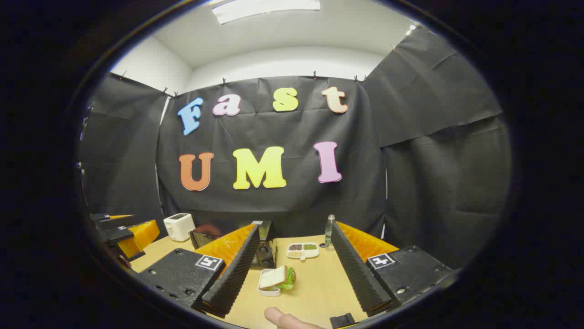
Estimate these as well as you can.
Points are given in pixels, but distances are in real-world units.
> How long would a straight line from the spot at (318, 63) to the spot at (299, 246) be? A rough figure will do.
169 centimeters
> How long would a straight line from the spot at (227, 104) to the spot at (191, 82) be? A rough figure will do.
52 centimeters
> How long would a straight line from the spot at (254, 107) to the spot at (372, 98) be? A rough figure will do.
94 centimeters
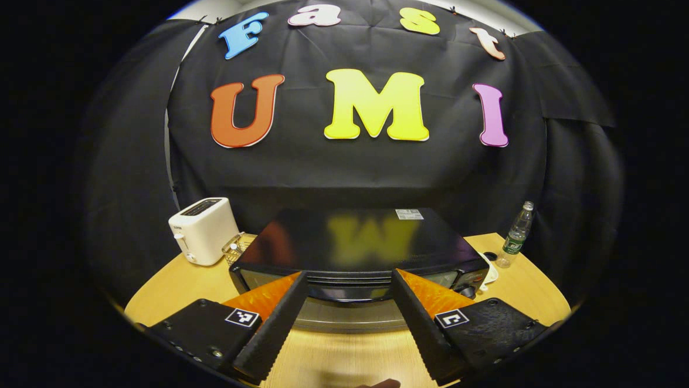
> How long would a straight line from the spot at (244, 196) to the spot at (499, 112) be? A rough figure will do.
103 centimeters
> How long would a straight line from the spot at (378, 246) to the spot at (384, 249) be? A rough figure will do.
1 centimeter
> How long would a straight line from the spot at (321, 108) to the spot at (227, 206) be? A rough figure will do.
45 centimeters
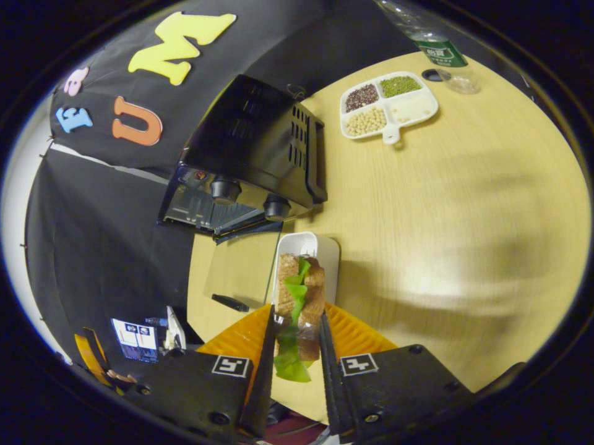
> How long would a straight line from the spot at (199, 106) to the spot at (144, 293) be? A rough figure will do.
132 centimeters
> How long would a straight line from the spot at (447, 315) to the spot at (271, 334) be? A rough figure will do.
15 centimeters
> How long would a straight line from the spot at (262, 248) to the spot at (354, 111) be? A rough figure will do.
31 centimeters
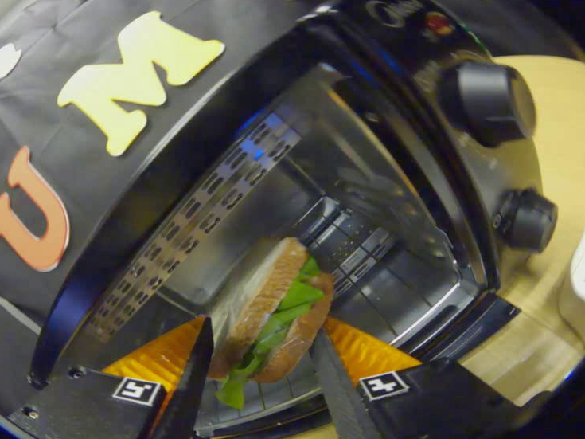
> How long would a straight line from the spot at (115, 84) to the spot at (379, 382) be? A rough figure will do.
66 centimeters
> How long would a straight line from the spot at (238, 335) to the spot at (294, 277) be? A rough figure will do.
4 centimeters
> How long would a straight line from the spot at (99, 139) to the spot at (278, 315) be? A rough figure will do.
57 centimeters
